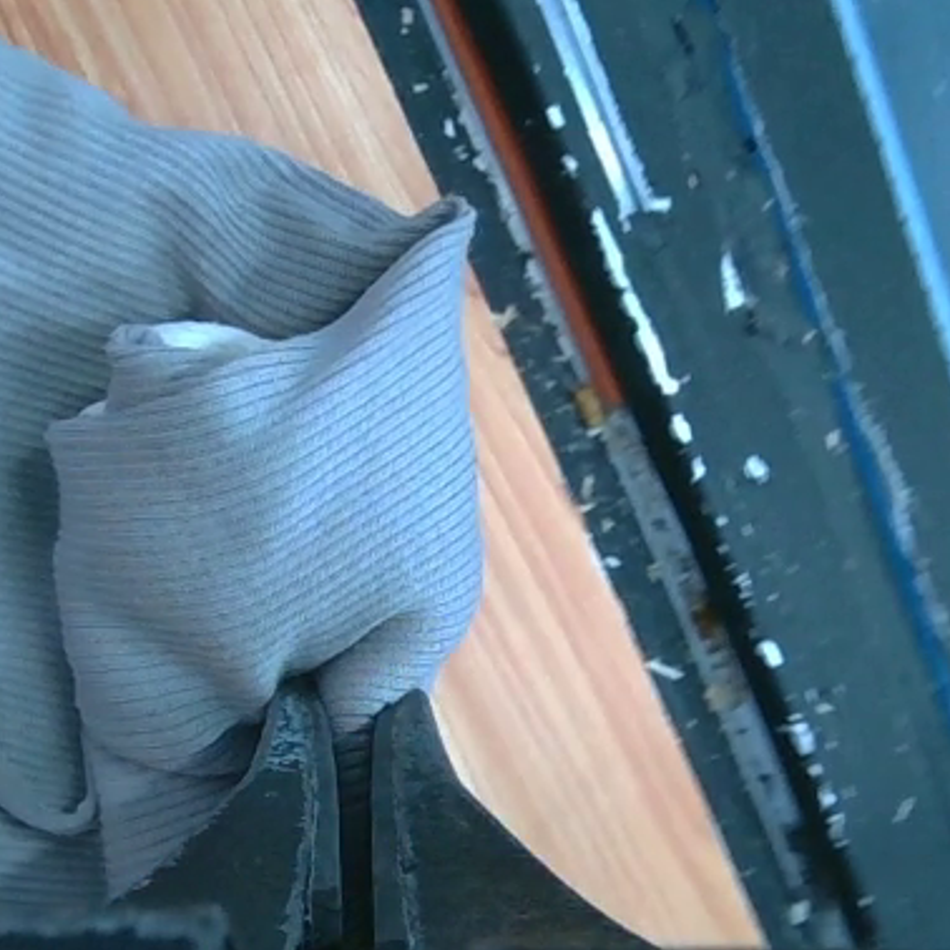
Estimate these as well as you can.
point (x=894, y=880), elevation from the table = 0 mm
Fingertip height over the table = 26 mm
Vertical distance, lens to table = 148 mm
